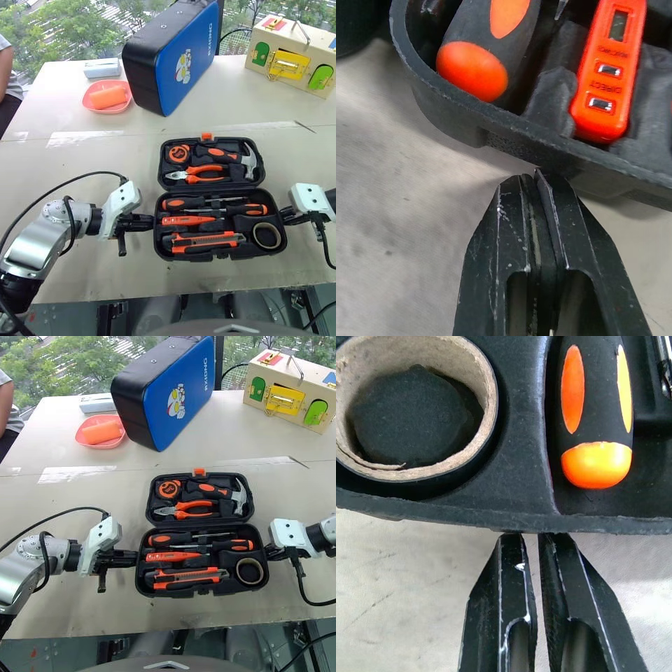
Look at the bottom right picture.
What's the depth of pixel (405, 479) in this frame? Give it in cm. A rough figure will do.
Pixel (405, 479) sits about 9 cm away.

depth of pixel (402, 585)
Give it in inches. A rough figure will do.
4 in or so.

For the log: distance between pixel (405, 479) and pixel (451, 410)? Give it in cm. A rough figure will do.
Straight line: 3 cm.

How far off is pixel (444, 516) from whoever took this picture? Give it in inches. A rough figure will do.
Looks like 3 in.

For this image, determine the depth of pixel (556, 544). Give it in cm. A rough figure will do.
Depth: 8 cm.

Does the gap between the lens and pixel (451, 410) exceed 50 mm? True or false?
True.

